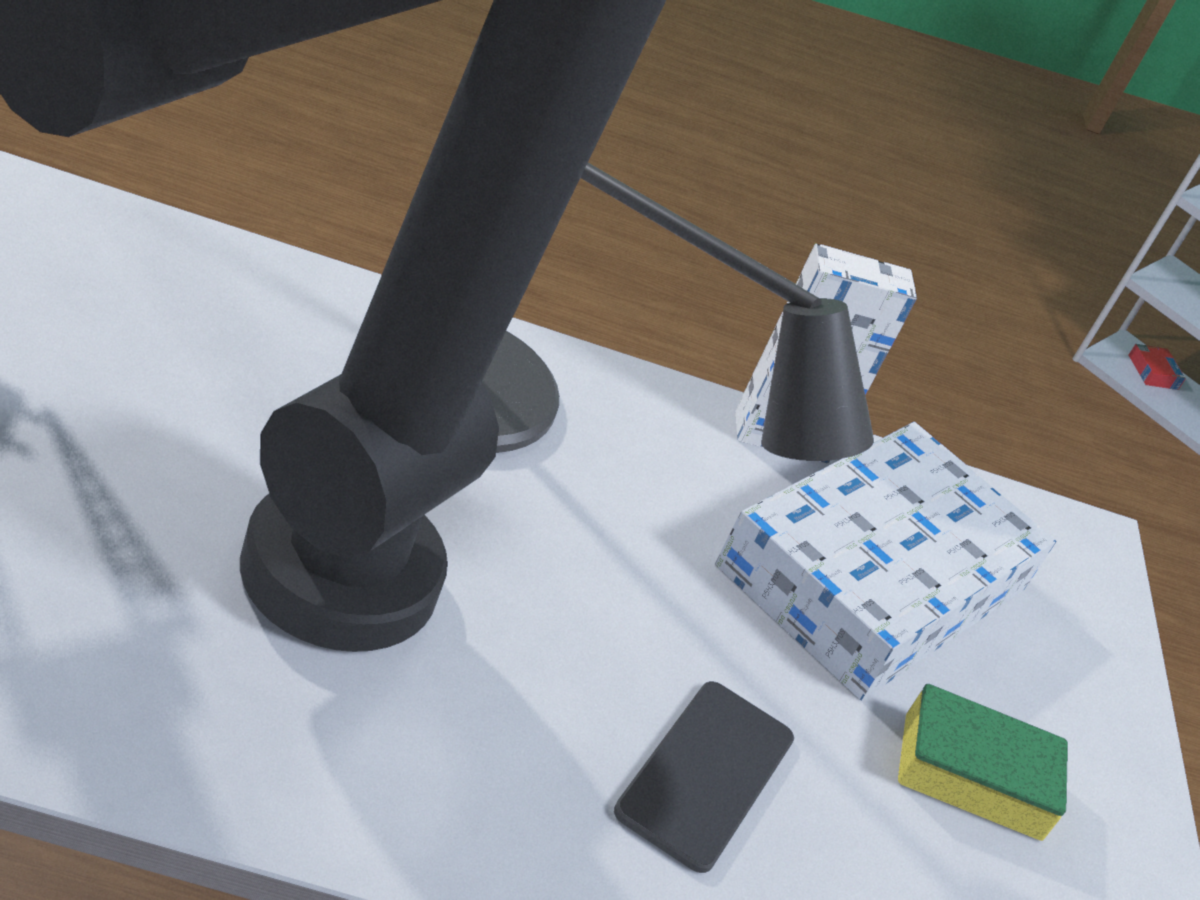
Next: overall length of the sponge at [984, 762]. Around 0.12 meters.
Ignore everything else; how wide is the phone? Around 0.07 meters.
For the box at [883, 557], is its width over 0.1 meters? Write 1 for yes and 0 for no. 1
